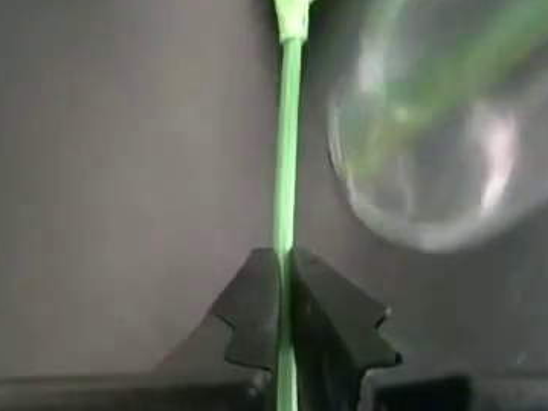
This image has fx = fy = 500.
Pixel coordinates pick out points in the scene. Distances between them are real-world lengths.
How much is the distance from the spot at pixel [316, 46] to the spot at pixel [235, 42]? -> 27 millimeters
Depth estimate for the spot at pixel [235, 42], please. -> 158 millimeters
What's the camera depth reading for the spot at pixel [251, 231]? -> 142 millimeters
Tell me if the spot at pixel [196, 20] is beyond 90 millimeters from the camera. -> Yes
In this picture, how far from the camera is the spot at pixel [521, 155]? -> 145 millimeters
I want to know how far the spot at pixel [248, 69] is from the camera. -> 155 millimeters
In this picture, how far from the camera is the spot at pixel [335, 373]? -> 71 millimeters
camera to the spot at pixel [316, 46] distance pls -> 149 millimeters
